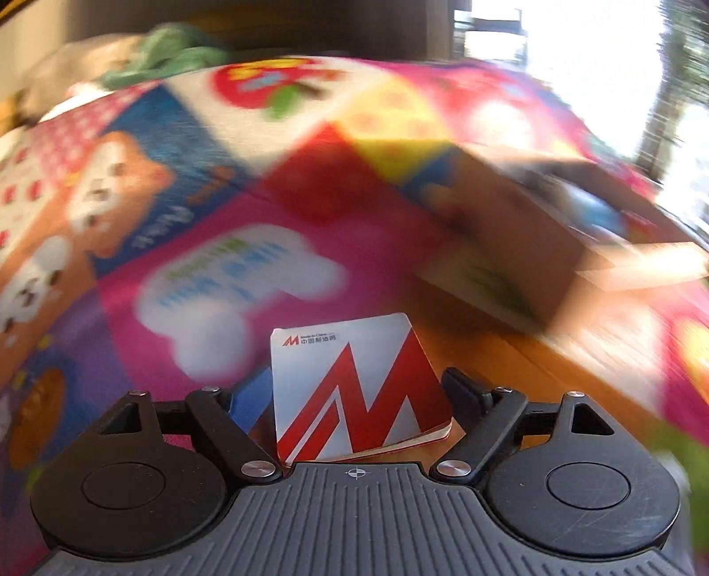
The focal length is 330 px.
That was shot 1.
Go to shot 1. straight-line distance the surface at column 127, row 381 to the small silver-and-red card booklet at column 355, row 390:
0.139 m
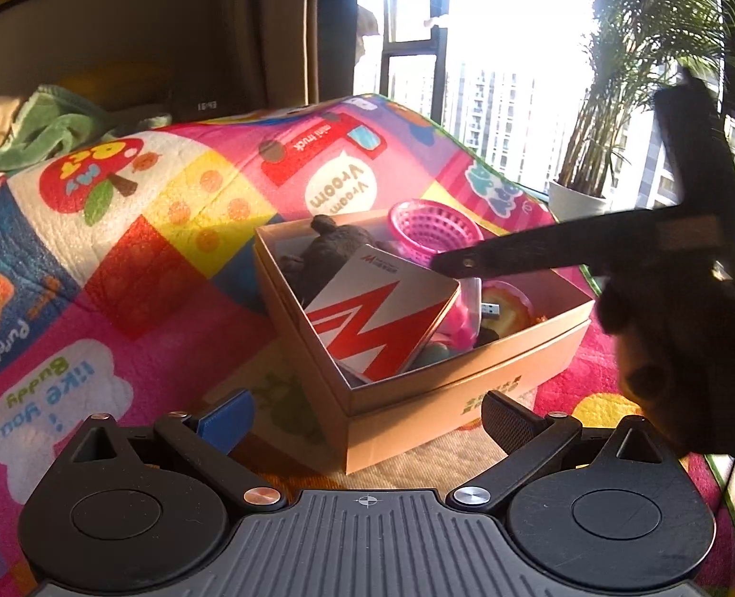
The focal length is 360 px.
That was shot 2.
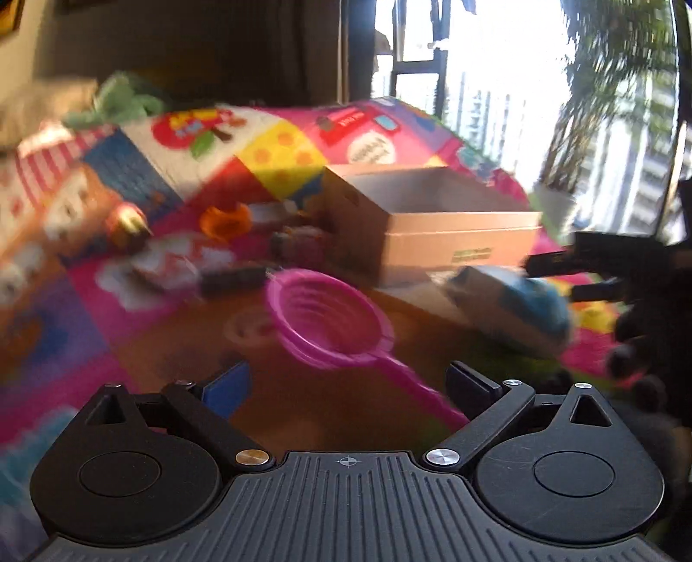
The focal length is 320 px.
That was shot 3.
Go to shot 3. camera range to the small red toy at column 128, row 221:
0.303 m
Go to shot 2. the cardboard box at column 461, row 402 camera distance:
0.190 m
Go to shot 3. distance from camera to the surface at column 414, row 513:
0.044 m
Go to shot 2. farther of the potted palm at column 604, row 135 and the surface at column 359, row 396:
The potted palm at column 604, row 135
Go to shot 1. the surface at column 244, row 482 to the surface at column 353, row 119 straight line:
0.338 m
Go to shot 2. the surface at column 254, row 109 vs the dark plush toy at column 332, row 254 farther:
The surface at column 254, row 109
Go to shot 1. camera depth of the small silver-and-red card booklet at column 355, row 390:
0.132 m
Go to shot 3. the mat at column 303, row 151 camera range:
0.447 m
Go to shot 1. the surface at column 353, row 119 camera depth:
0.314 m
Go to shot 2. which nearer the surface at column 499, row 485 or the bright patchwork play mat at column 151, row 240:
The surface at column 499, row 485
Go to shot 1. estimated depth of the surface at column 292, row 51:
0.722 m
